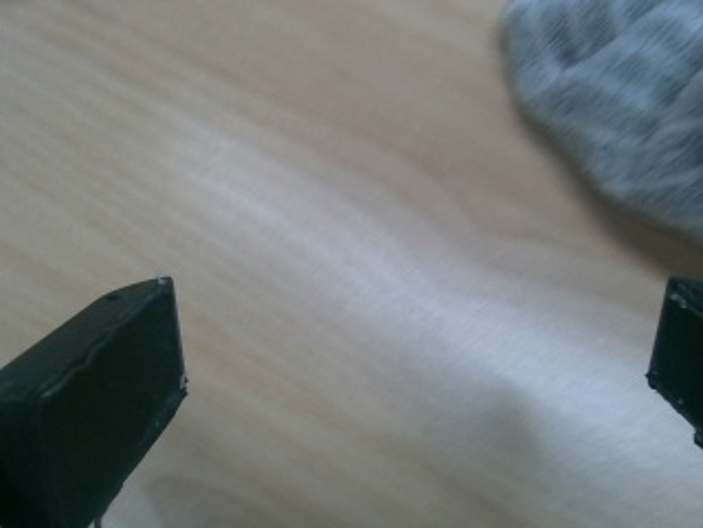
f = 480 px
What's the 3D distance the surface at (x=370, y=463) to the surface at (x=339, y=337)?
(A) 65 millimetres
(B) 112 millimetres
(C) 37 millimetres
(C)
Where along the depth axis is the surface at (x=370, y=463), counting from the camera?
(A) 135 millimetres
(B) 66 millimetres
(A)
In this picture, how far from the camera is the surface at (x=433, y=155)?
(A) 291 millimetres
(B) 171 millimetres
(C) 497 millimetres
(B)
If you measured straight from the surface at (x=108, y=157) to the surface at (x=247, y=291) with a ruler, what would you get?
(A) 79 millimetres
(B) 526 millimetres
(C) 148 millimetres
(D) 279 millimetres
(A)
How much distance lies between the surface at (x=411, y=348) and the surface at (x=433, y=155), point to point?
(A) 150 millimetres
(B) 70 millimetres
(B)
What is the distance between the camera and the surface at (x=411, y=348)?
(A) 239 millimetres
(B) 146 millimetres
(B)
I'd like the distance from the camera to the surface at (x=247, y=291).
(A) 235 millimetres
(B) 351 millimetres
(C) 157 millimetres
(C)
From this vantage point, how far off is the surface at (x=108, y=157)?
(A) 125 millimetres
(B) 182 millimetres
(B)
